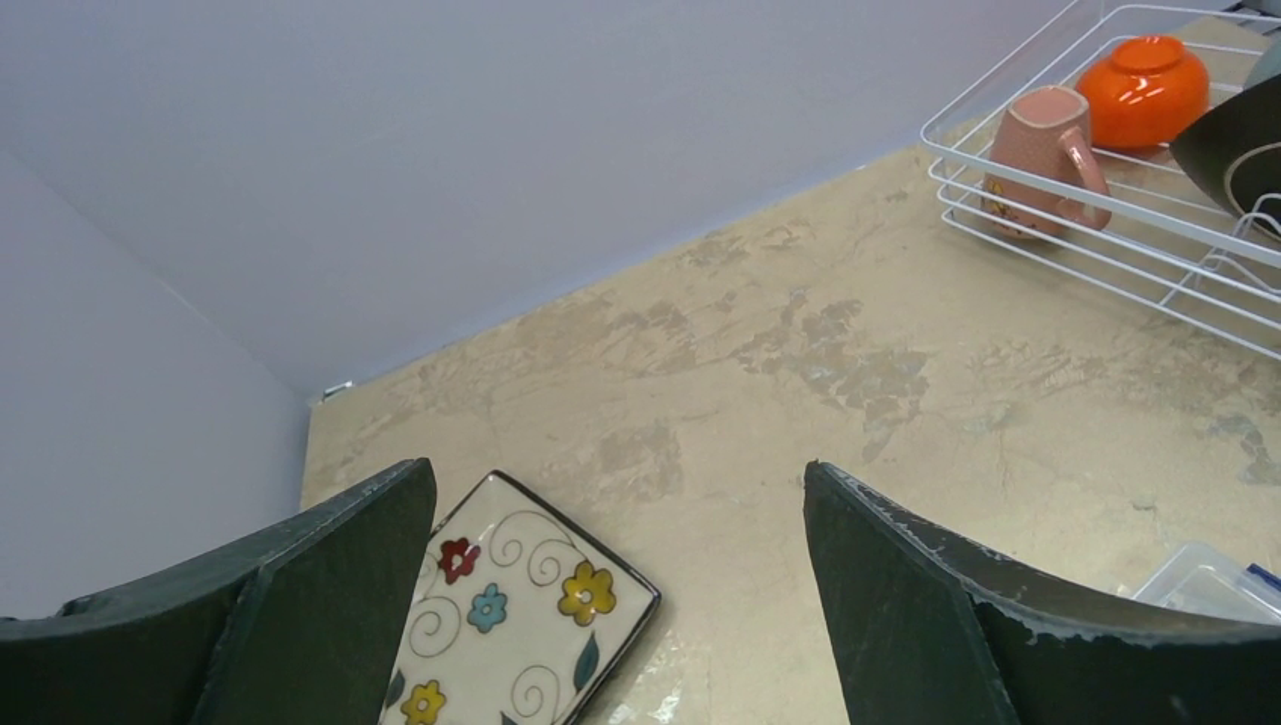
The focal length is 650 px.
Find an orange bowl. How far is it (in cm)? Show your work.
Pixel: (1150, 89)
Edges: (1128, 39), (1163, 145)
Apparent size = √((1163 − 1128)² + (145 − 39)²) = 112 px
Physical size ≈ 10.1 cm
Depth = focal length × physical size / apparent size = 650 × 10.1 / 112 = 58.6 cm
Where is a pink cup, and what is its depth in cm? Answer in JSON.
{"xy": [1044, 159], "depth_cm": 50.4}
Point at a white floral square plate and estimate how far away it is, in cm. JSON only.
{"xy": [515, 620], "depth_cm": 50.9}
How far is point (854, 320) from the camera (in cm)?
60.0
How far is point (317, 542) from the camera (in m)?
0.10
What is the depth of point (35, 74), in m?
0.51
